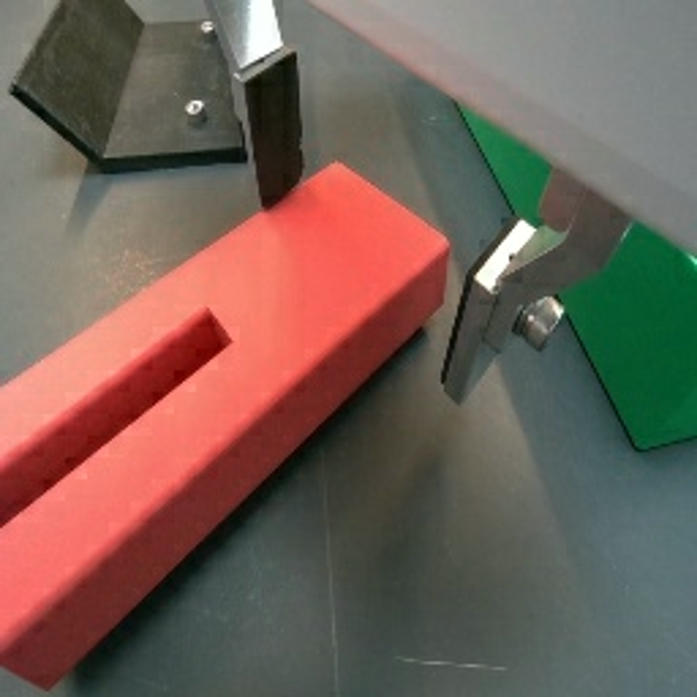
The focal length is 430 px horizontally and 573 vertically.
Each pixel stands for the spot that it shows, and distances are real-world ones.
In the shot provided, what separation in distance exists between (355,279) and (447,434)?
0.051 metres

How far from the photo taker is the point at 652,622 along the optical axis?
0.118 m

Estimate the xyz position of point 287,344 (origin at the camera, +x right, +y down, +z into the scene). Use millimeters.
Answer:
(-16, -1, 128)

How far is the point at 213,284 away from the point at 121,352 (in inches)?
1.28

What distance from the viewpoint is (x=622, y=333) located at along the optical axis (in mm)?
144

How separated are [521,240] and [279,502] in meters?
0.091

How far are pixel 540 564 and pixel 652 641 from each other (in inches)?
1.20

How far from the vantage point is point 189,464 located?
0.108m

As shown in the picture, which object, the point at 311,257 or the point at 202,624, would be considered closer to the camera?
the point at 202,624

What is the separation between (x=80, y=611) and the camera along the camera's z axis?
3.87 inches

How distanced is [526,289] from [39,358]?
0.563ft

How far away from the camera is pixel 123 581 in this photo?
105 millimetres

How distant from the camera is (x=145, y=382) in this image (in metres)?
0.132

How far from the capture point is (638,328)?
0.137m

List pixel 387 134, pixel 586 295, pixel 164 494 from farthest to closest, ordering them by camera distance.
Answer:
pixel 387 134
pixel 586 295
pixel 164 494

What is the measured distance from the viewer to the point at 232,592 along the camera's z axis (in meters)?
0.122

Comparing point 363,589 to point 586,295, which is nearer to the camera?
point 363,589

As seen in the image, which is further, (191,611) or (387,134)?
(387,134)

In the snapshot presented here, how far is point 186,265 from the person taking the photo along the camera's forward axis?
0.484 ft

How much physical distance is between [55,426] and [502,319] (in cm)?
12.4

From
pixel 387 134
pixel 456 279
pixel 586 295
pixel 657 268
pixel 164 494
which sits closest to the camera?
pixel 164 494

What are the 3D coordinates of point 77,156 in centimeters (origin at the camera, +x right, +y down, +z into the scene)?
(-14.0, -7.7, 22.4)

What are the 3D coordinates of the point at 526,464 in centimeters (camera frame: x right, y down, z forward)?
(6.2, 2.9, 14.1)
